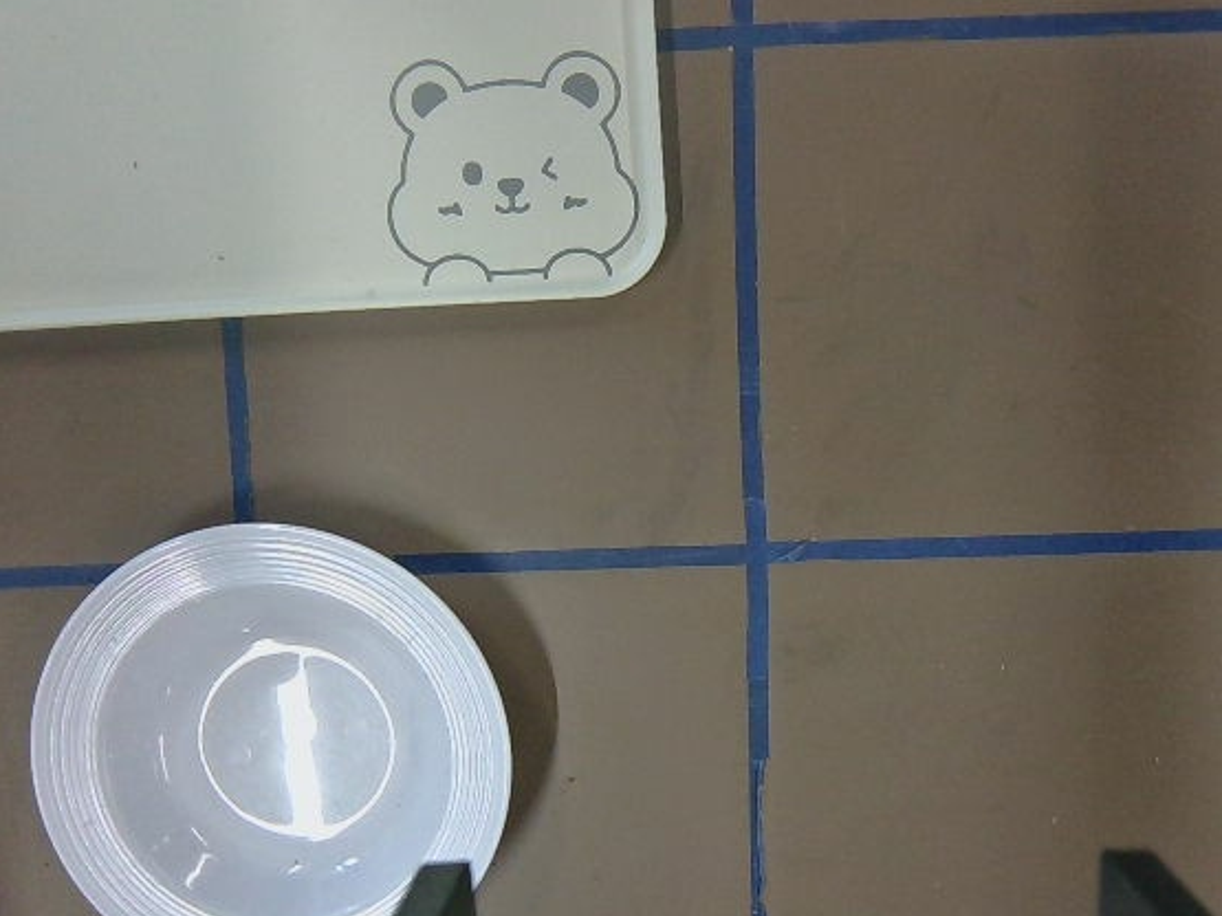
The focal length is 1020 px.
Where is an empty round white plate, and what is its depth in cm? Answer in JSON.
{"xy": [71, 754], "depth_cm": 47.5}
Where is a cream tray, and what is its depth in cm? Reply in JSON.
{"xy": [216, 161], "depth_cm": 47.4}
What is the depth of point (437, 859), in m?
0.487
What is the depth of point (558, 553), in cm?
49.5
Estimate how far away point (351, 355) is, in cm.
48.6
